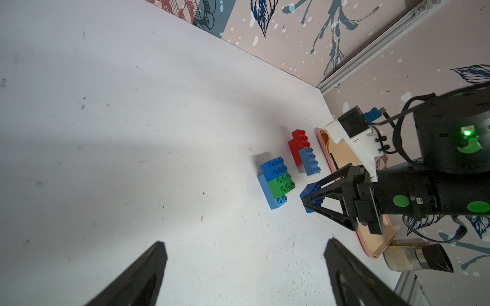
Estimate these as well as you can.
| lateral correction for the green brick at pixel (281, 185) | 6.9 cm right |
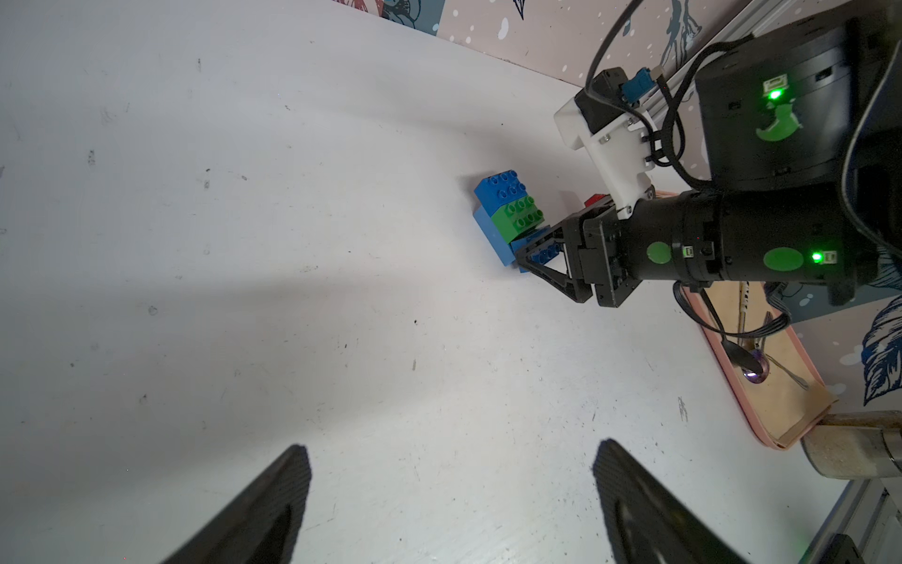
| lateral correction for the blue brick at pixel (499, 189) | 5.2 cm right |
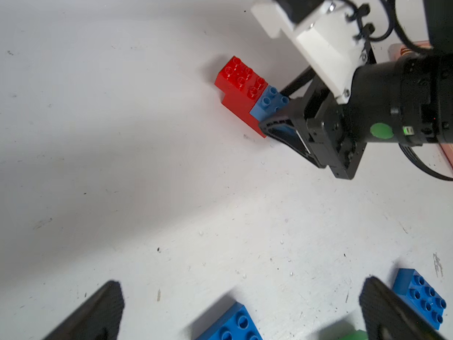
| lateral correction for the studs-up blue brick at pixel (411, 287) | 18.5 cm right |
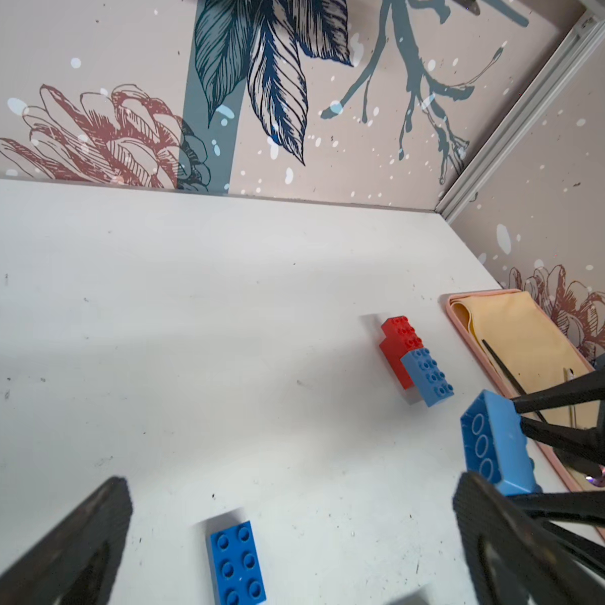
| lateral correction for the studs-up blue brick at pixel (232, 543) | 4.2 cm left |
